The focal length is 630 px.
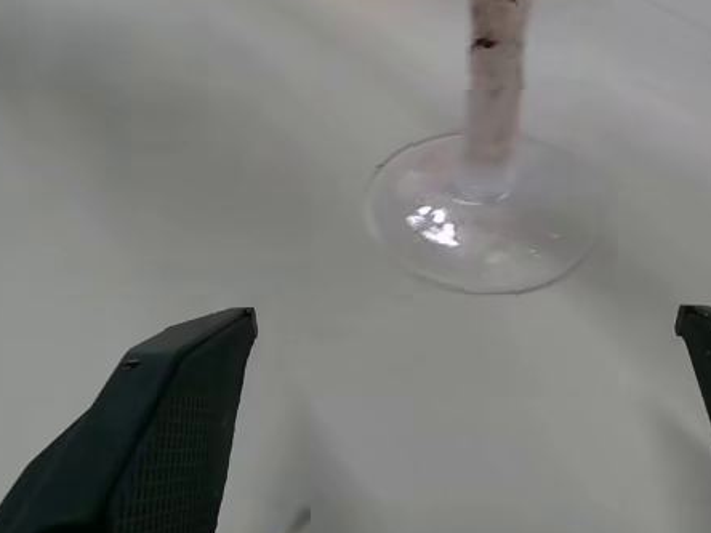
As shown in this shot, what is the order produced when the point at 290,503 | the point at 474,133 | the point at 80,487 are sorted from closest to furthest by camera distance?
the point at 80,487
the point at 290,503
the point at 474,133

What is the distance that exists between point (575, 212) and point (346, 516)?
0.370 ft

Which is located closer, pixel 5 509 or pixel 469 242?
pixel 5 509

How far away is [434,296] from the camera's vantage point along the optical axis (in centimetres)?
16.5

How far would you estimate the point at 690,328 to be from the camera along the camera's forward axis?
9.6 centimetres

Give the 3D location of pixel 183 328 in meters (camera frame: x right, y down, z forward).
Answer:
(-0.024, 0.009, 0.090)

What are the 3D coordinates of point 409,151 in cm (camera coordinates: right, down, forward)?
(1.8, -3.8, 20.7)

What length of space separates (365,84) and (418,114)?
28mm

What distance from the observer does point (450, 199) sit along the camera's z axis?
0.627 feet

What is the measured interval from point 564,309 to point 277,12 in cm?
19.5

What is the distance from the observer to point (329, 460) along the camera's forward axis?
0.13m

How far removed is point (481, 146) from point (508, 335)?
0.05 m

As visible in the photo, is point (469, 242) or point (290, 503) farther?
point (469, 242)

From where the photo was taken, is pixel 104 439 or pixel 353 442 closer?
pixel 104 439

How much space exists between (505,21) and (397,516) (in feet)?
0.35

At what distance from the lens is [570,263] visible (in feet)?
0.56

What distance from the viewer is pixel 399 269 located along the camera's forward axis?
17.2 cm

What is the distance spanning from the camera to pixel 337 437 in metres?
0.13

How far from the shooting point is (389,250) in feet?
0.58

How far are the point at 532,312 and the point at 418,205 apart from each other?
0.05m

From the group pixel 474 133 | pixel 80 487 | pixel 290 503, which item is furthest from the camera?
pixel 474 133

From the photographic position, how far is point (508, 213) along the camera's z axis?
0.18 metres

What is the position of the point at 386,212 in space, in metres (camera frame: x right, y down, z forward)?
(0.010, -0.016, 0.189)
